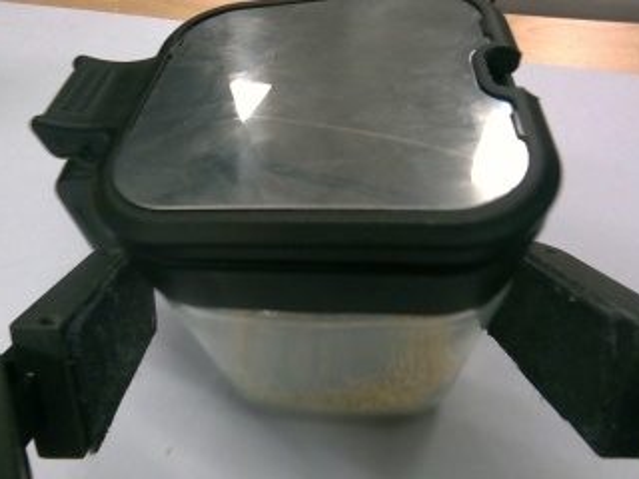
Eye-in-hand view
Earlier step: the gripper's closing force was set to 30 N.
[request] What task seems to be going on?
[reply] Gripping a lidded container
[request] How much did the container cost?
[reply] The photo can't show what the container cost.
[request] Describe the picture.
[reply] A clear container with a black-rimmed lid and some tan contents sits on a pale surface between two black gripper fingers.
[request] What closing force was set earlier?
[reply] The closing force was set to 30 N.
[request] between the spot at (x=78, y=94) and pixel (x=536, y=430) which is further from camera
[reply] Pixel (x=536, y=430).
